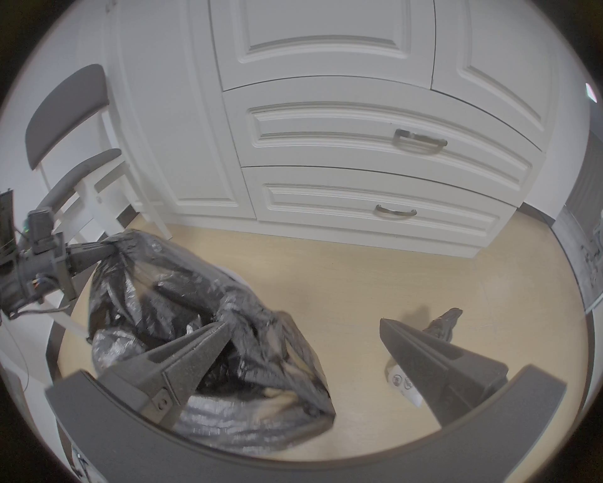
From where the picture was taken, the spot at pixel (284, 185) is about 39.9 cm away.
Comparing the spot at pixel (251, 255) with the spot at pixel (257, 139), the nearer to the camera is the spot at pixel (257, 139).
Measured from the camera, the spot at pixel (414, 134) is 23.1 cm away.
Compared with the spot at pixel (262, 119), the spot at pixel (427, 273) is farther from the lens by 14.6 cm.
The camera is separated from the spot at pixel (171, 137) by 32.8 cm.
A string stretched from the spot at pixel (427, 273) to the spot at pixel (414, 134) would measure 40.0 cm.
